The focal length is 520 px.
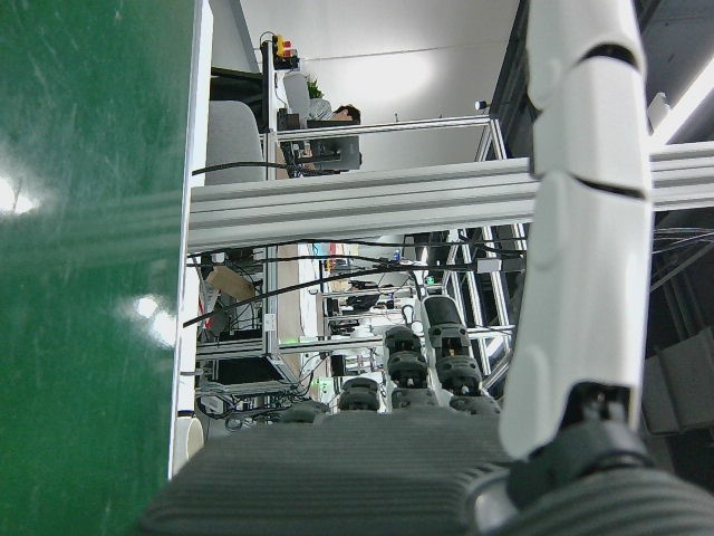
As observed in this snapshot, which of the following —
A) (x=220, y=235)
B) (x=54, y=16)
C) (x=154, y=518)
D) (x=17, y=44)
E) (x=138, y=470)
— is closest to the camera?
(x=154, y=518)

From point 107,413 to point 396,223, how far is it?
337mm

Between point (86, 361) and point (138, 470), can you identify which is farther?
point (138, 470)

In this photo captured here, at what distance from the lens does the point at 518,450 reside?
71 mm

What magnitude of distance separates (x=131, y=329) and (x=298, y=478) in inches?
7.92

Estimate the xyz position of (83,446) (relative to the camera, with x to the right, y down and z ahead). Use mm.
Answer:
(-106, 67, 198)

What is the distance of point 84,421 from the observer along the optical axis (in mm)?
200

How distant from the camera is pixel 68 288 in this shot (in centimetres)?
19.4

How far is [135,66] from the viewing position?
27.8cm

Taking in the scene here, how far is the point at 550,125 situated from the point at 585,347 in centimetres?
3.6

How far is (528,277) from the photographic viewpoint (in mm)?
75

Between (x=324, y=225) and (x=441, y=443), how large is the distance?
0.431 meters

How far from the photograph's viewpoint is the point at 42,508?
17.0 centimetres

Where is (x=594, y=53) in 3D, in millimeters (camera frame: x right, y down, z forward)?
(38, -36, 84)

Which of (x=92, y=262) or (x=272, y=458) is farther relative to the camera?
(x=92, y=262)

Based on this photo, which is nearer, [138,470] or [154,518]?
[154,518]

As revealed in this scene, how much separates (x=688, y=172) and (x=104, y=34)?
0.523 m

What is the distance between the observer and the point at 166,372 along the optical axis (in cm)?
29.5

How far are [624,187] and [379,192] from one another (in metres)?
0.449

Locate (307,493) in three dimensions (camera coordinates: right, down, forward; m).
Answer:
(-0.007, 0.030, 0.071)

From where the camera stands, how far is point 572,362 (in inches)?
2.58

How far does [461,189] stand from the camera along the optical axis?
0.511 m

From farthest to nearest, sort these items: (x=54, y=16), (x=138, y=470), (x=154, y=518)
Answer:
(x=138, y=470) > (x=54, y=16) > (x=154, y=518)
